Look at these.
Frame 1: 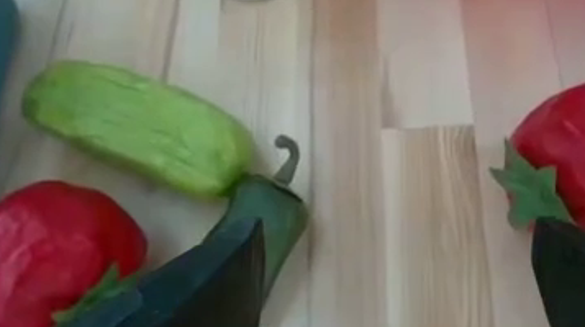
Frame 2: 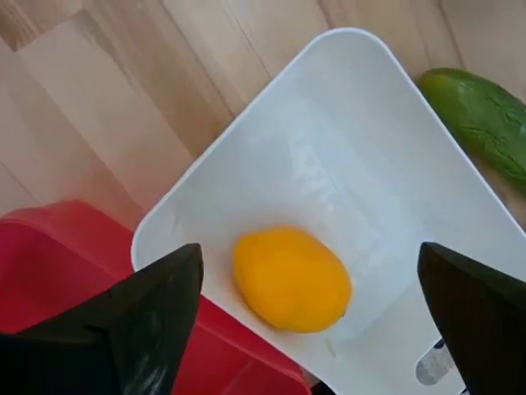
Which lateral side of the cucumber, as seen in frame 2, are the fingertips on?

Left

